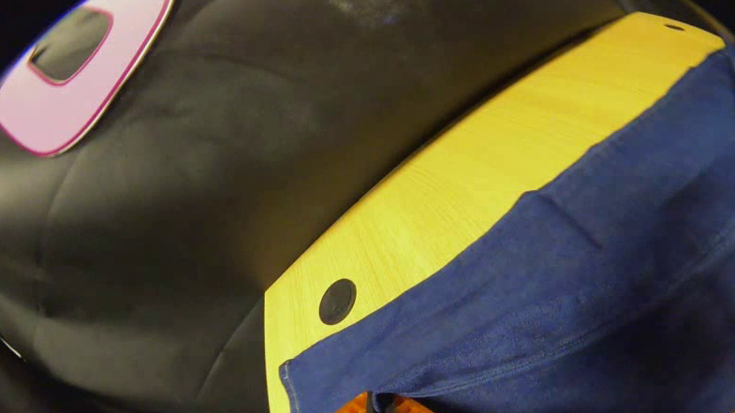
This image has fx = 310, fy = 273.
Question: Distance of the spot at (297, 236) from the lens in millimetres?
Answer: 408 millimeters

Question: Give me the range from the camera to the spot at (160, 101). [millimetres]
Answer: 242 millimeters

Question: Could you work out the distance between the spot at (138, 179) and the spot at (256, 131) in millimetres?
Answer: 152 millimeters

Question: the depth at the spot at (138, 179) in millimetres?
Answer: 271 millimeters

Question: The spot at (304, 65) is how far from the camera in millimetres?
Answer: 283 millimeters

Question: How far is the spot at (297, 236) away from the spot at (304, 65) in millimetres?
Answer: 255 millimeters

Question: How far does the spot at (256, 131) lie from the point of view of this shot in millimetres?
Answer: 305 millimeters

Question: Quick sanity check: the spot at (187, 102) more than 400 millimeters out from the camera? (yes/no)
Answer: No

